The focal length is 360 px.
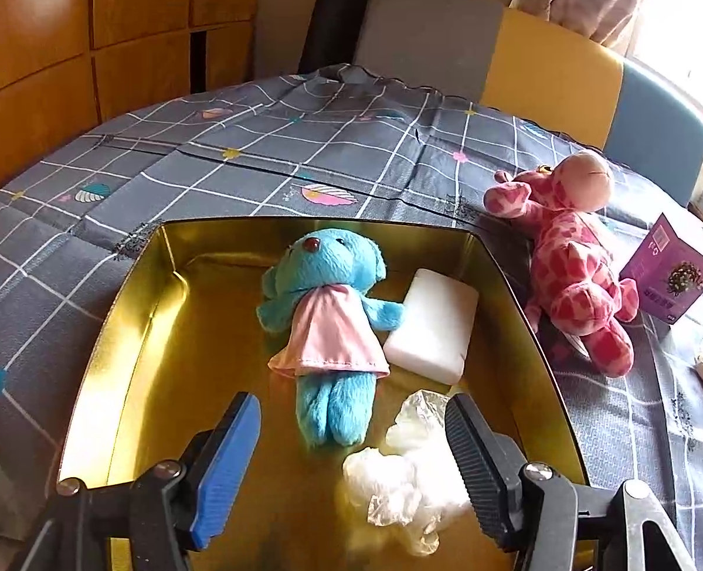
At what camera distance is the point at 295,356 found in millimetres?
214

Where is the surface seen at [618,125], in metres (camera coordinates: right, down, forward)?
(0.740, -0.457, 0.727)

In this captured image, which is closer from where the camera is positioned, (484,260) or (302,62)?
(484,260)

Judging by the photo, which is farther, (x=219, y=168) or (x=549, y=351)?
(x=219, y=168)

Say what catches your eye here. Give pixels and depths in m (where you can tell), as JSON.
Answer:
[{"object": "white sponge block", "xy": [433, 334], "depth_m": 0.252}, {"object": "gold tin box", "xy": [131, 339], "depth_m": 0.219}, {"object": "crumpled clear plastic bag", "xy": [406, 473]}, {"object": "pink dress", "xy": [325, 321], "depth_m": 0.222}, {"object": "pink giraffe plush", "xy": [571, 269], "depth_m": 0.258}]

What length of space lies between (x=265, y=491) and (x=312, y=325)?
0.106 meters

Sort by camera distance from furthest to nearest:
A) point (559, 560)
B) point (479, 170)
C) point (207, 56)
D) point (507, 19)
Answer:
1. point (207, 56)
2. point (507, 19)
3. point (479, 170)
4. point (559, 560)

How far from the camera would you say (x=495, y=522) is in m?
0.064

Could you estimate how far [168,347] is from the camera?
0.795ft

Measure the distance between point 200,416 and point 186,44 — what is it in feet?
3.653

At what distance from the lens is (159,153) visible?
18.42 inches

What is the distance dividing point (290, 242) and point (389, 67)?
838 mm

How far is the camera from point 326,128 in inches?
22.90

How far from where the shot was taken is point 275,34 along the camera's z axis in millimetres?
1111

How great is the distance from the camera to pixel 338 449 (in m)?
0.204

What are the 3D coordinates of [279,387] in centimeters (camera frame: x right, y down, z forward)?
(-4.8, 6.8, 23.2)

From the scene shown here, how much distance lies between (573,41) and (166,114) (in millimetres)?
1032

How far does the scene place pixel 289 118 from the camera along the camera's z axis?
0.613 metres
